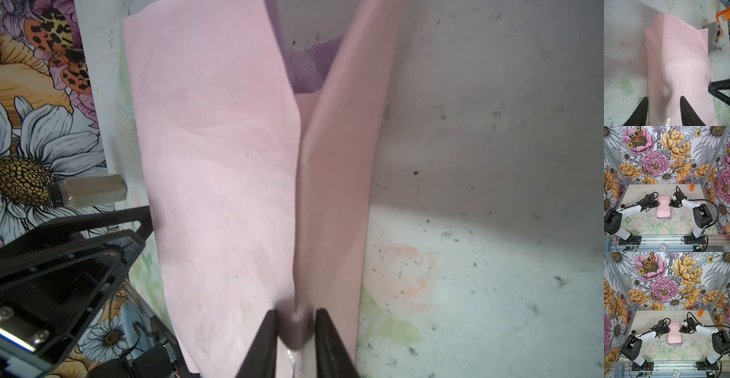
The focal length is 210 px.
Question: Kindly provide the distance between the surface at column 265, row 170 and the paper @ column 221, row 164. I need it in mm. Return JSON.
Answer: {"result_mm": 25}

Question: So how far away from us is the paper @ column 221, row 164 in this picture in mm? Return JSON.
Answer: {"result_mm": 91}

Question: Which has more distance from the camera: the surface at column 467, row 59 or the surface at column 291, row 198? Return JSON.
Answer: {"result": "surface at column 467, row 59"}

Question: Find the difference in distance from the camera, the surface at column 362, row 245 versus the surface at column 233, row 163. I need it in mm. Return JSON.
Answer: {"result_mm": 54}

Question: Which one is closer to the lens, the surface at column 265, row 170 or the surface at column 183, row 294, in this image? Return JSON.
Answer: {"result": "surface at column 265, row 170"}

